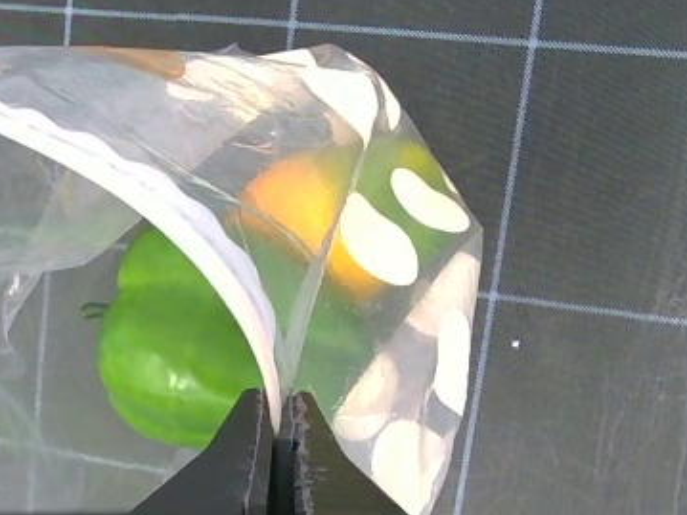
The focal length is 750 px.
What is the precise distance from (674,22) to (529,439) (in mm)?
184

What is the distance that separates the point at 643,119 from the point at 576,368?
0.108 m

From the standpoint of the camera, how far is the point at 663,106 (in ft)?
1.059

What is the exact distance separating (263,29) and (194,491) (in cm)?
28.8

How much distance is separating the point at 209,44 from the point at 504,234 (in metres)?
0.158

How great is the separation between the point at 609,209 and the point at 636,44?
68 millimetres

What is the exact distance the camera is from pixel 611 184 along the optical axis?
1.071 feet

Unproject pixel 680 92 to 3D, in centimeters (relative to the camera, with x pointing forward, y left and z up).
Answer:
(32.2, -13.7, 6.7)

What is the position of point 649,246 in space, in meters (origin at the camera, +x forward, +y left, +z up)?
(0.325, -0.128, 0.004)

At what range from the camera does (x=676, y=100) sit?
12.68 inches

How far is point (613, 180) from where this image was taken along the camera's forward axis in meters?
0.326

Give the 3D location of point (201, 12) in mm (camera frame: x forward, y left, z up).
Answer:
(347, 65, 111)

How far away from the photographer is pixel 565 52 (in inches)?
12.88

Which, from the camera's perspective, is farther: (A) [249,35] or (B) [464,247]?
(A) [249,35]

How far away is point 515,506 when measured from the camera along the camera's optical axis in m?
0.336

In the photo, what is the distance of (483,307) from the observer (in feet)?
1.100

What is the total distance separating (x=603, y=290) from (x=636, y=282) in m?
0.013

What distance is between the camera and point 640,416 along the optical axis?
328 mm

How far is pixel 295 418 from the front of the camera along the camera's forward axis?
0.121 meters
